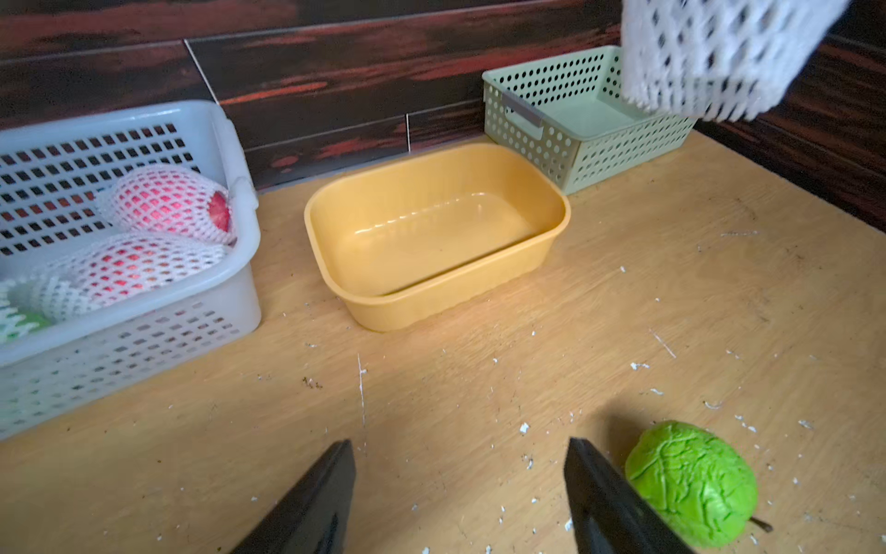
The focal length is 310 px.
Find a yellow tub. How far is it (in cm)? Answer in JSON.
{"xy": [435, 225], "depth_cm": 36.8}
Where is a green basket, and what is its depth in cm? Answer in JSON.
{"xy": [533, 89], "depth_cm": 51.0}
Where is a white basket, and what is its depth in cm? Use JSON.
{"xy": [173, 329], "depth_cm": 22.0}
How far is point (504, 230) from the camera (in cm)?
37.1
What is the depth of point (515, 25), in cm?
44.7
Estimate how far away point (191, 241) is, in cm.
25.7
